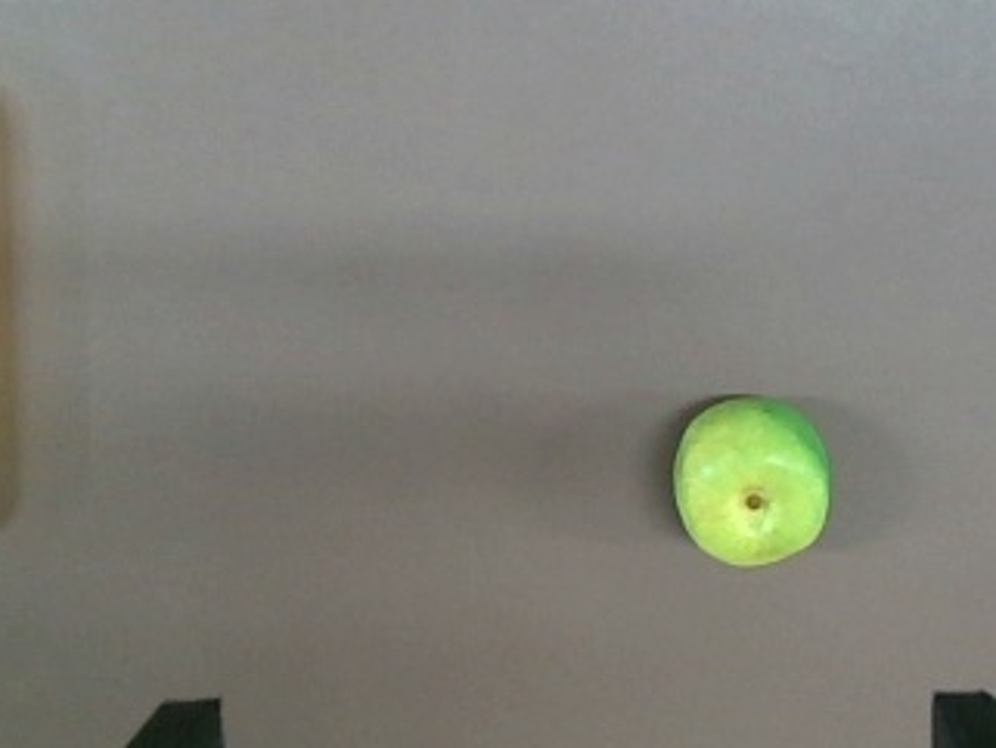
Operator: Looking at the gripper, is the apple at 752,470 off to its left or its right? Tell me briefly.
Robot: For the apple at 752,470, it's right.
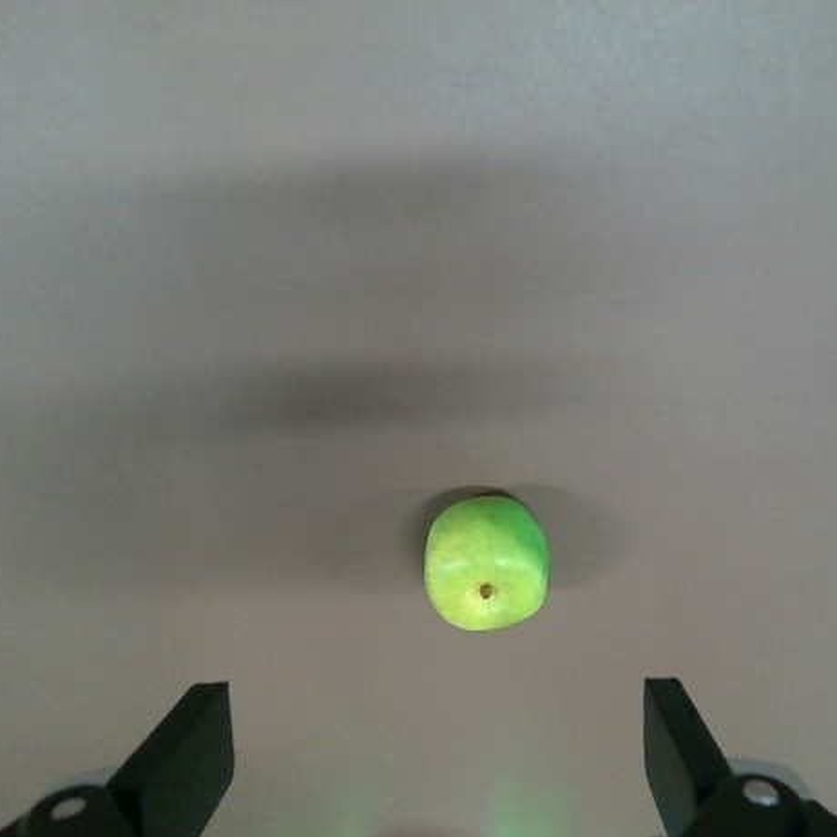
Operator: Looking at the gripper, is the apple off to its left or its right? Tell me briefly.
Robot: For the apple, it's right.
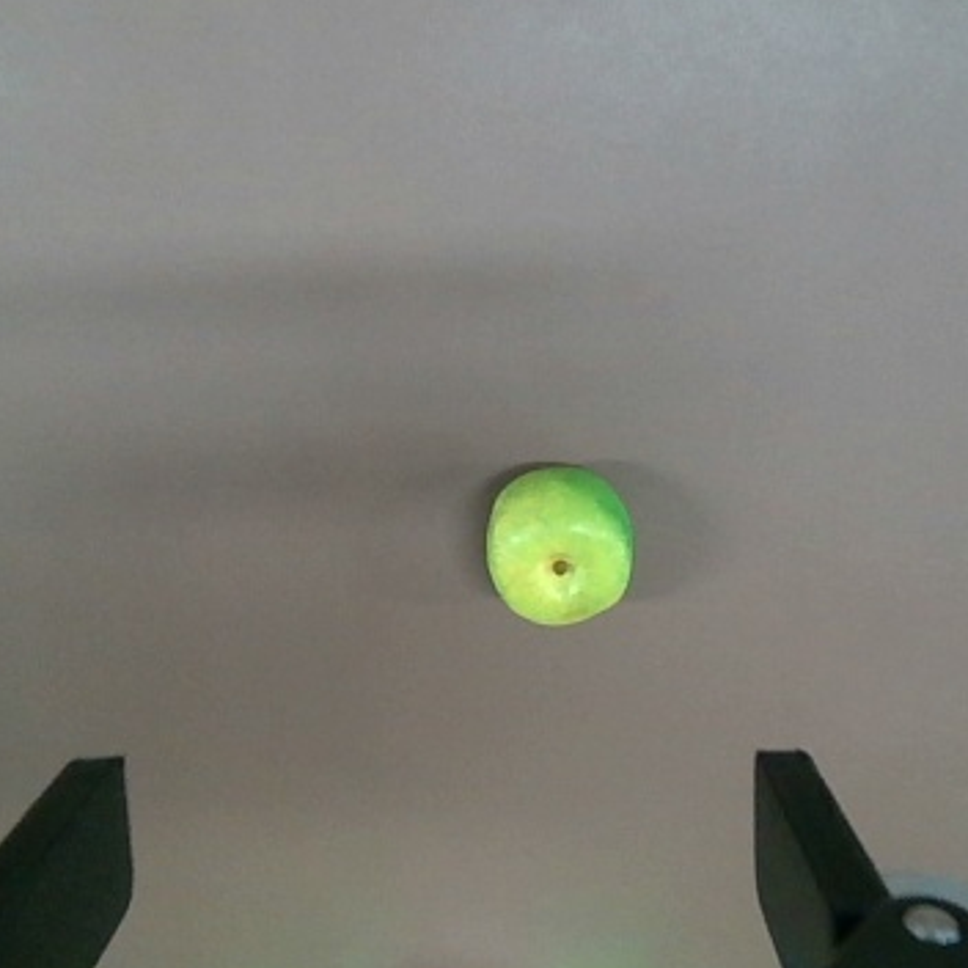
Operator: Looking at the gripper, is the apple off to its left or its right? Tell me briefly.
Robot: For the apple, it's right.
